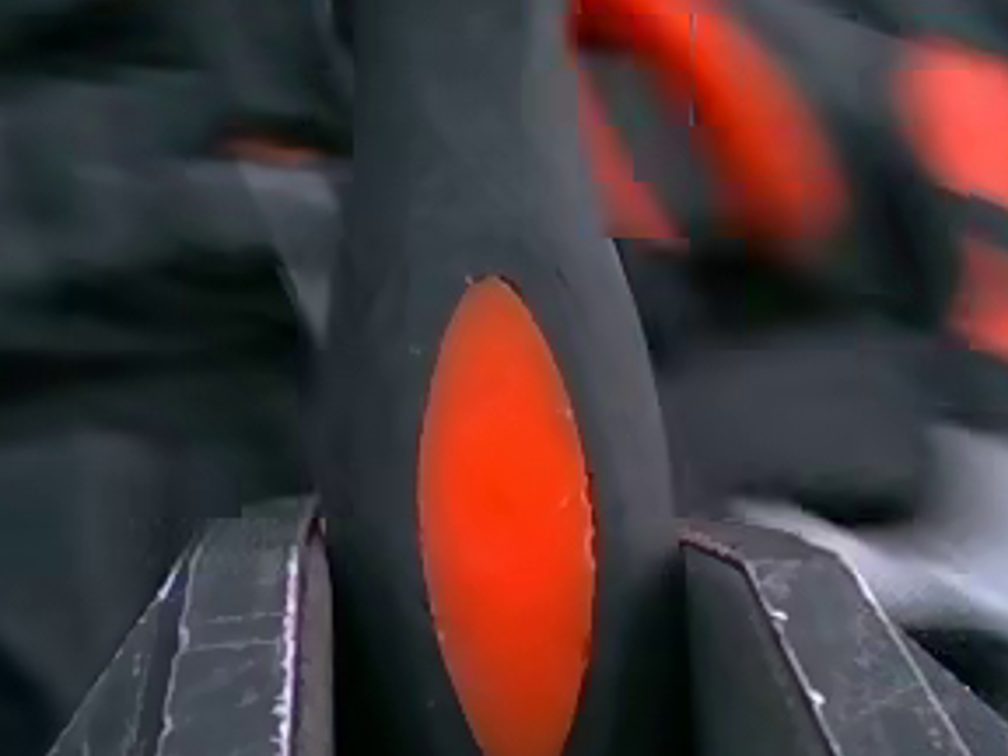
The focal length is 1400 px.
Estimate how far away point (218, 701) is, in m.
0.065
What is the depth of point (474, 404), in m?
0.084
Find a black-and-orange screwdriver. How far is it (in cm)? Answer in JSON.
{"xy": [495, 432], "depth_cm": 8.4}
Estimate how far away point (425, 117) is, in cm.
9.1
